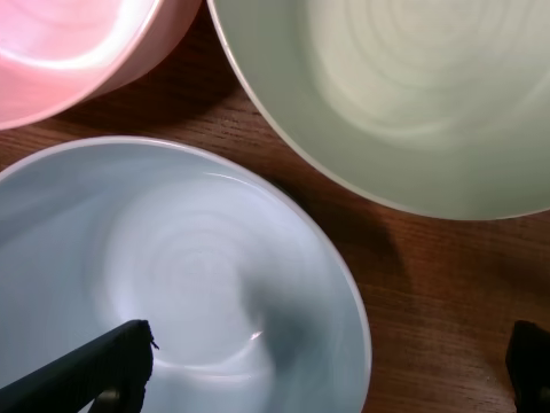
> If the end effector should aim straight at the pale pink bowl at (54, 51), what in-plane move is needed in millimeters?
Slide 94mm to the left and 65mm up.
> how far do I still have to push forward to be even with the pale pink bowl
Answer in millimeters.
About 66mm, forward only.
